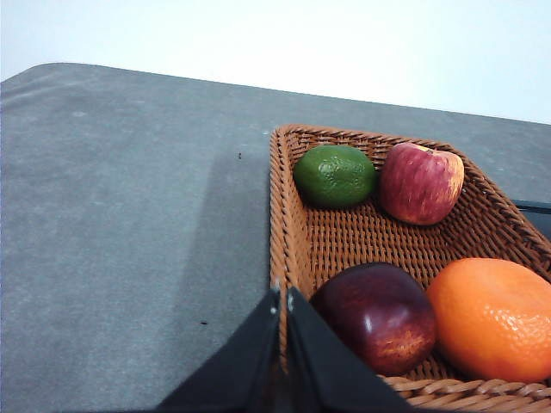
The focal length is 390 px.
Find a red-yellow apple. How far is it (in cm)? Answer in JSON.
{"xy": [421, 182], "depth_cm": 33.1}
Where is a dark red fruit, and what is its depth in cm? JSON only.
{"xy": [379, 316], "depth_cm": 19.4}
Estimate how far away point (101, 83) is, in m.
0.61
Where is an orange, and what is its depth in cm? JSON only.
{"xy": [495, 317], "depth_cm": 20.6}
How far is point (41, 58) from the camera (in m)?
0.67
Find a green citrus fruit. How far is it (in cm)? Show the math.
Position in the image: (335, 176)
Endpoints: (334, 144), (334, 208)
Span in the image = 208 − 144 = 64 px
Actual span ≈ 5.9 cm
Depth = focal length × actual span / span in the image = 390 × 5.9 / 64 = 36.0 cm
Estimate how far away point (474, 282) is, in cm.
22.5
